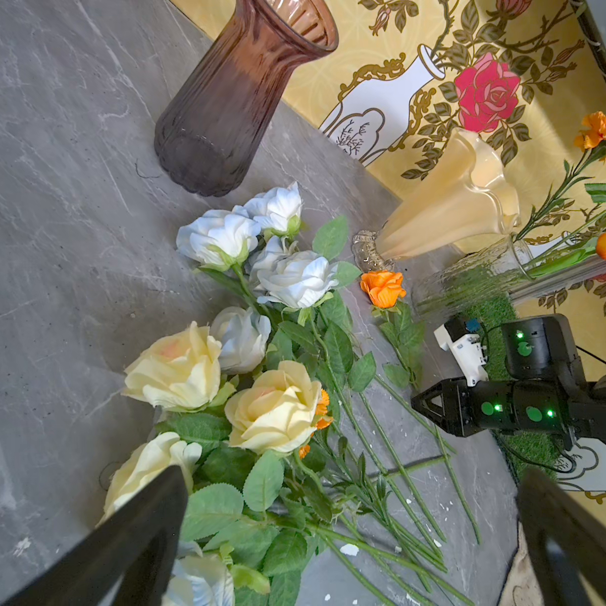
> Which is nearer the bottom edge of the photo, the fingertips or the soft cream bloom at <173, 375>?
the fingertips
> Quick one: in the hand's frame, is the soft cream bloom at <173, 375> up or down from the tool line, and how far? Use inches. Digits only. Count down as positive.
2.7
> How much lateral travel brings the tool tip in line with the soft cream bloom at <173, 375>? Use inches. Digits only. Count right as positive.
-4.8
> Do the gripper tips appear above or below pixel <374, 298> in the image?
below
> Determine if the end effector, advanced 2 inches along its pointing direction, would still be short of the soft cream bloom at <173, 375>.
yep
